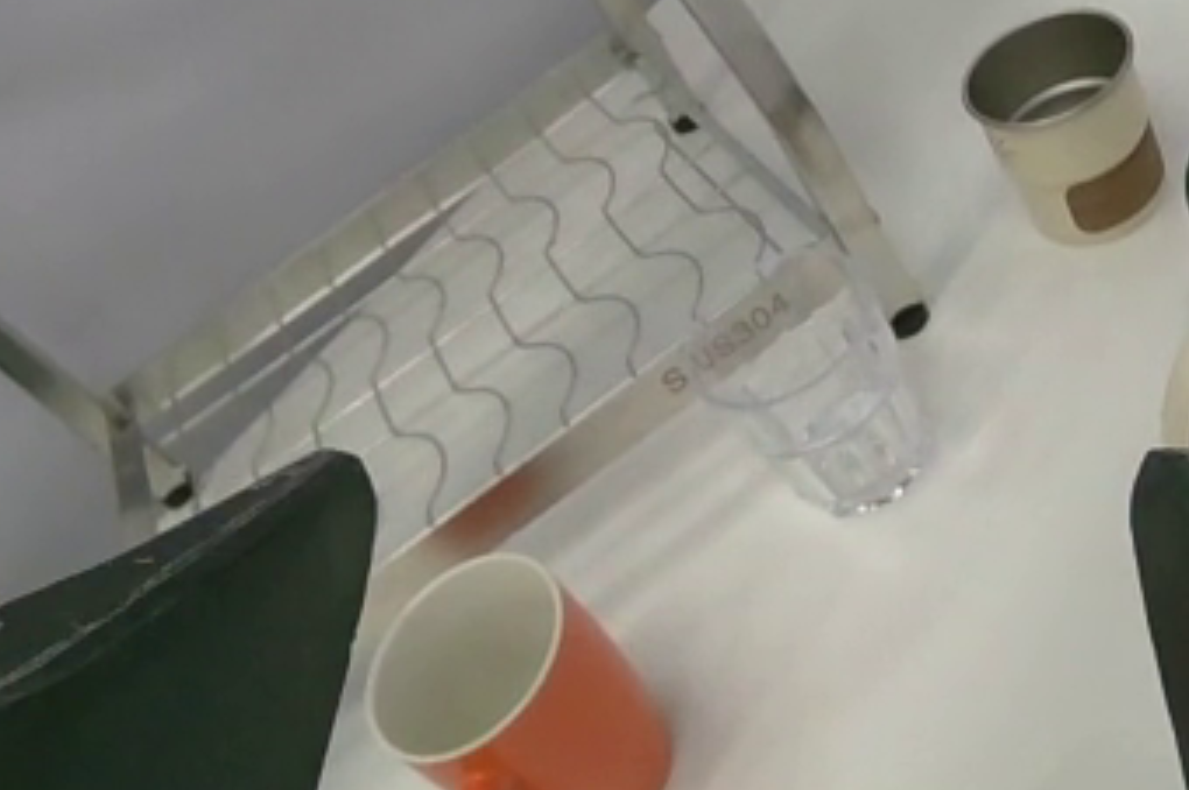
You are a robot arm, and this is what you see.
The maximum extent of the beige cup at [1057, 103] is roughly 4 inches.
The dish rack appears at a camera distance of 28 inches.
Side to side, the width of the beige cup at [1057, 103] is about 3 inches.
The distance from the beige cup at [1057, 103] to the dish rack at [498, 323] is 12 inches.
